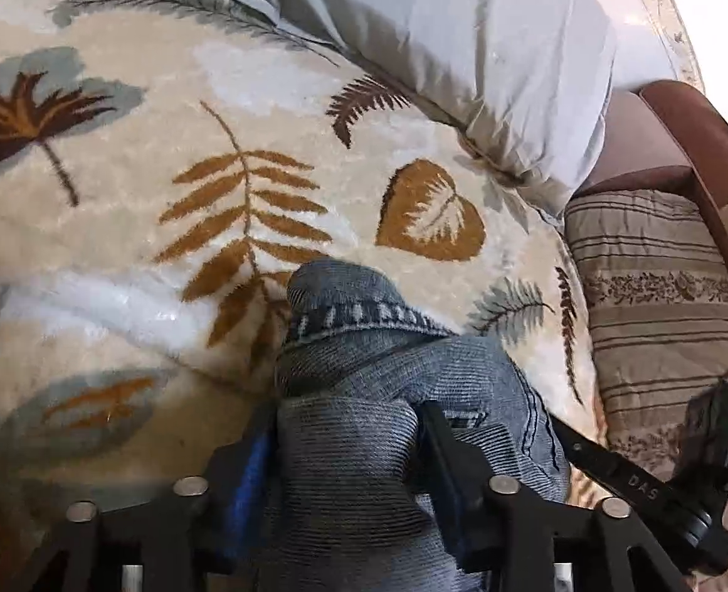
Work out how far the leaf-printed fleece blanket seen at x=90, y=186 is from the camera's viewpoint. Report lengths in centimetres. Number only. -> 13.1
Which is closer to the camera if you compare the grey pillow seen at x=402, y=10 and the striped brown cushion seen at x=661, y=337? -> grey pillow
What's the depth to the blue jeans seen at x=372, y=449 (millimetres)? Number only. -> 93
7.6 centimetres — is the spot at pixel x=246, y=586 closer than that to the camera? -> No
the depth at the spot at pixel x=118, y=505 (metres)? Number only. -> 0.097
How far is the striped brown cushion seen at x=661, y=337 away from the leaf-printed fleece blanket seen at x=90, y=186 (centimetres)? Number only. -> 71.1
